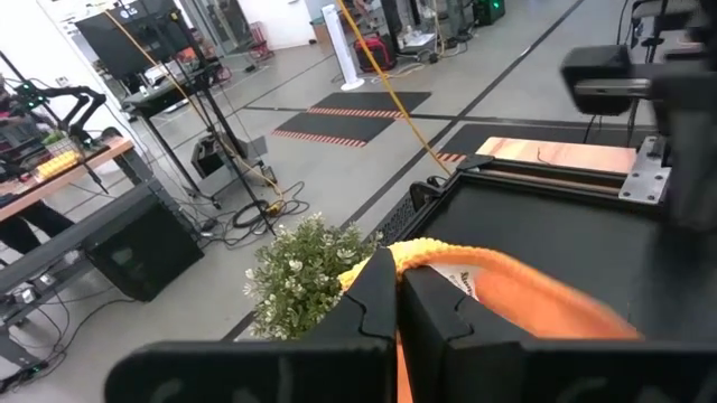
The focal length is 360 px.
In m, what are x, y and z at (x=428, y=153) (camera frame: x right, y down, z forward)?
(0.486, -0.366, 2.624)

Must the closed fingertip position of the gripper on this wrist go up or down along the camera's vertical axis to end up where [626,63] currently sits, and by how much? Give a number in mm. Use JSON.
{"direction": "up", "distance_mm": 107}

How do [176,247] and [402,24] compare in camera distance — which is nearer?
[176,247]

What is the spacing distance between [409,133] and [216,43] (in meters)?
4.699

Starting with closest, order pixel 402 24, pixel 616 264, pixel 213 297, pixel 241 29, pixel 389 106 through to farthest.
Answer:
pixel 616 264 → pixel 213 297 → pixel 389 106 → pixel 402 24 → pixel 241 29

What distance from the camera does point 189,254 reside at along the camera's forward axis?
7.879ft

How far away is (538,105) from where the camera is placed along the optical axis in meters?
2.706

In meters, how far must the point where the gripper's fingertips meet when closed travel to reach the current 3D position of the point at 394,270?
0.021

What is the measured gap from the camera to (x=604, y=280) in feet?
1.619

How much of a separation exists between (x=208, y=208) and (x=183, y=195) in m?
0.423

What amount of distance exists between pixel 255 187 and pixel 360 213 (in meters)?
1.181

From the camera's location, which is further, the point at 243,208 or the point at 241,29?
the point at 241,29

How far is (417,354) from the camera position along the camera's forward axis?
0.078 meters

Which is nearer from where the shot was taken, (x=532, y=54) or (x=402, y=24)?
(x=532, y=54)

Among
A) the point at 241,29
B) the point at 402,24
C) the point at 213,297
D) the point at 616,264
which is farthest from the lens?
the point at 241,29

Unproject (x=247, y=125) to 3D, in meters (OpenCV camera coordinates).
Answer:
(-1.410, -0.971, 4.468)

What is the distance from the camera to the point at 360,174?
8.878 feet

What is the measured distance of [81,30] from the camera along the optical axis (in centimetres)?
231.0

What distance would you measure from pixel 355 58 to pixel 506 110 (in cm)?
232.7

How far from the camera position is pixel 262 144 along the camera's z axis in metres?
3.646

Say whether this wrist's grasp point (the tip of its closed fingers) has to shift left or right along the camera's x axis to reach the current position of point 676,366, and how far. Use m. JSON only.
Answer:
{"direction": "right", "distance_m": 0.021}

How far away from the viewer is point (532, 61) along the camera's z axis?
3.404 meters

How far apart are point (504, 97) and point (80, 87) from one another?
3.099 m

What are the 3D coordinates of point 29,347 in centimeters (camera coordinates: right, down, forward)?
(-208.4, 90.0, 225.8)

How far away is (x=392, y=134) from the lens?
3.049m

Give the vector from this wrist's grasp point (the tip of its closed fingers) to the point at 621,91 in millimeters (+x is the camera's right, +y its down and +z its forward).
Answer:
(156, -92, 120)

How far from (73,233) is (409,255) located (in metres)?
2.573
